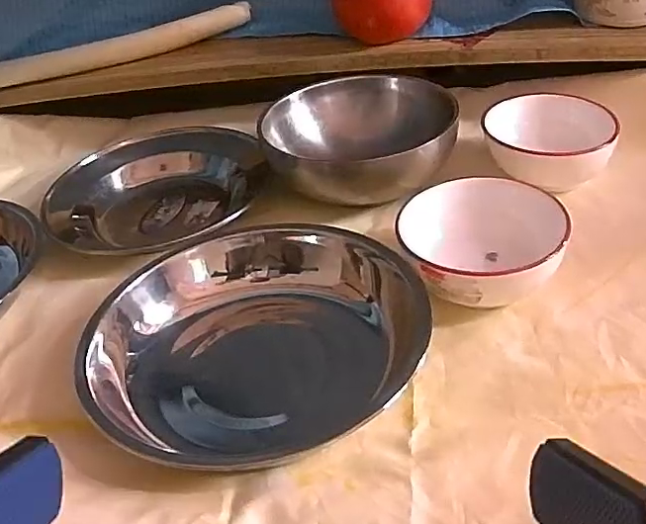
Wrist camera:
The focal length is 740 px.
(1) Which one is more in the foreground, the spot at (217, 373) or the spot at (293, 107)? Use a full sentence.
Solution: Out of the spot at (217, 373) and the spot at (293, 107), closest to the camera is the spot at (217, 373).
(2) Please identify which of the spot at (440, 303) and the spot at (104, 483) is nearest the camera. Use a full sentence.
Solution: The spot at (440, 303) and the spot at (104, 483) differ in depth, and the closer of them is the spot at (104, 483).
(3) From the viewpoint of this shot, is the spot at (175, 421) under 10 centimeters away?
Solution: No
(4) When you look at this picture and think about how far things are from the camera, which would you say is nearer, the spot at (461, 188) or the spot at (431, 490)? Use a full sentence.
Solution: Checking the spot at (461, 188) against the spot at (431, 490), the one with less depth is the spot at (431, 490).
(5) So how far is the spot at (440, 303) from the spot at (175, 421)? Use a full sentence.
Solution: Between the spot at (440, 303) and the spot at (175, 421), the distance is 14.8 centimeters.
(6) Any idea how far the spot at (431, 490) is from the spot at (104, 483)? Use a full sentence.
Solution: A straight line from the spot at (431, 490) to the spot at (104, 483) would be 13.7 centimeters long.
